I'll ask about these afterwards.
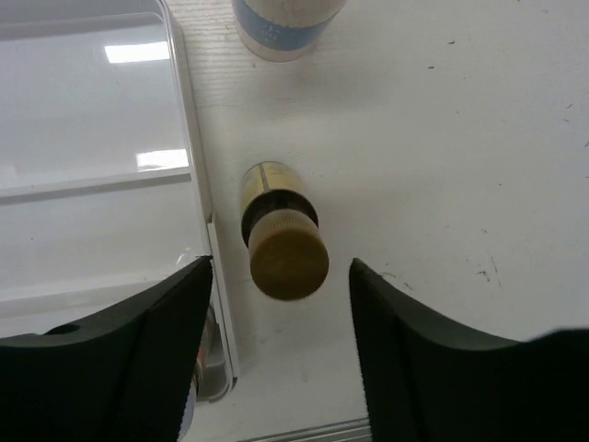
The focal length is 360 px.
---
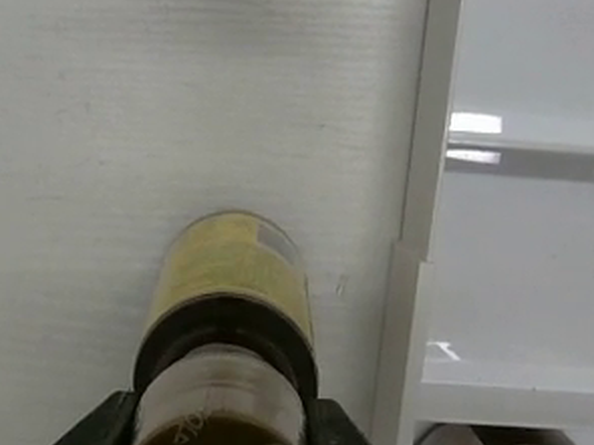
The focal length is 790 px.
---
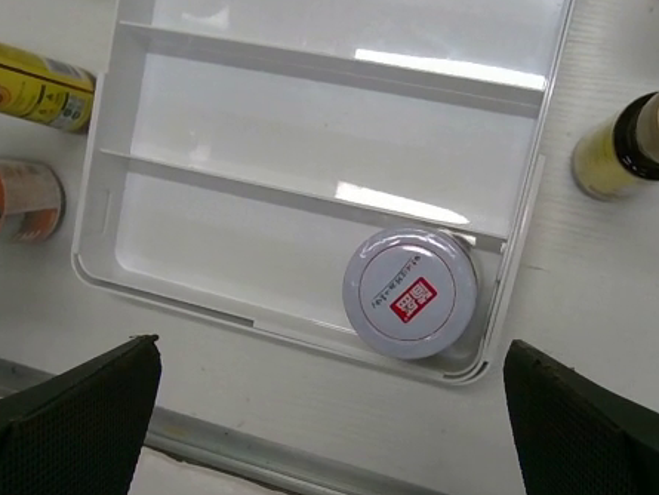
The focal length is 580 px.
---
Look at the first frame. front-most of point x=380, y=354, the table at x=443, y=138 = point x=380, y=354
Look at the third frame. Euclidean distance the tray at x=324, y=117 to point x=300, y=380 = 17.3 cm
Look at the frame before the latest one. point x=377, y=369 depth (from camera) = 26.4 cm
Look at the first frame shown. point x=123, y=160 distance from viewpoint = 24.6 cm
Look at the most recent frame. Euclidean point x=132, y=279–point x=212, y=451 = 13.5 cm
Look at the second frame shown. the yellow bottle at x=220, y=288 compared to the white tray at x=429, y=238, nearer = the yellow bottle
